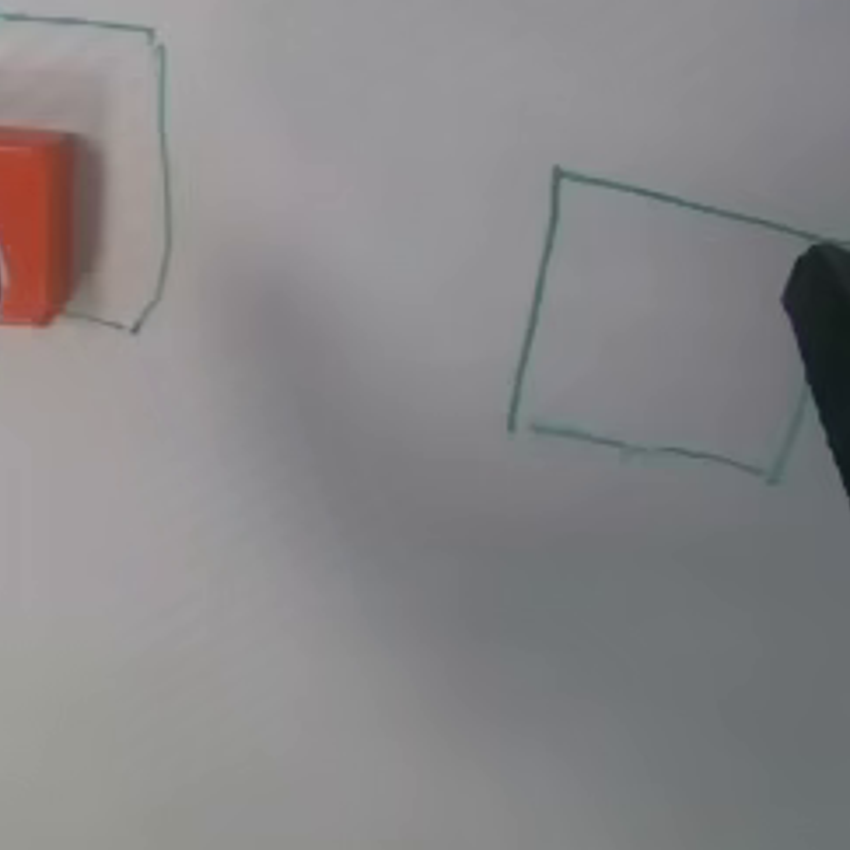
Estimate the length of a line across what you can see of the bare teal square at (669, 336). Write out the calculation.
Actual size ≈ 4.4 cm
Edge pixels: (647, 451), (696, 204)
Size in pixels = √((696 - 647)² + (451 - 204)²) = 252 px
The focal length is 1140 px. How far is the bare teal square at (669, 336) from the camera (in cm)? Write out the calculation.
Distance = focal length × actual size / size in pixels = 1140 × 4.4 / 252 = 19.9 cm
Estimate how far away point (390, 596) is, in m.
0.208
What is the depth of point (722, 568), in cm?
20.5
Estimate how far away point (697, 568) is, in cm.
20.5
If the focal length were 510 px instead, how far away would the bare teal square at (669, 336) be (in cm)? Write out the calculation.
Distance = focal length × actual size / size in pixels = 510 × 4.4 / 252 = 8.9 cm
